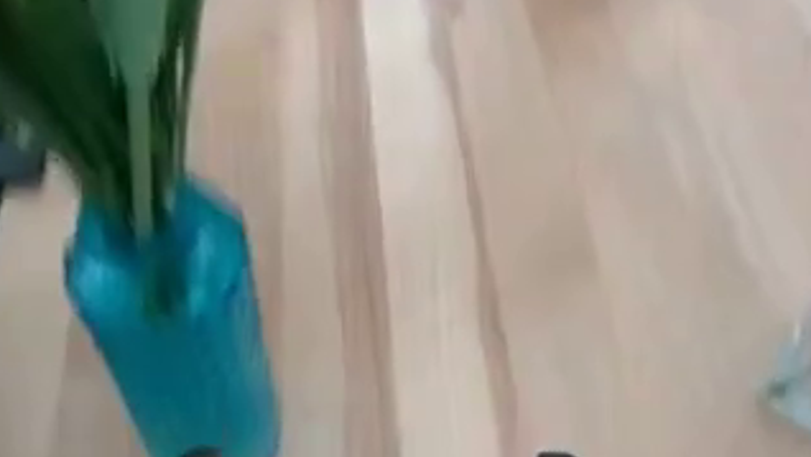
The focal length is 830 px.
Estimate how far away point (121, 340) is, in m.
0.24
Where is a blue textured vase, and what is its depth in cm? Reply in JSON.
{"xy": [164, 297], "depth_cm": 22.7}
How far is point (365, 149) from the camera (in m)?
0.41
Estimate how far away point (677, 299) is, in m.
0.35
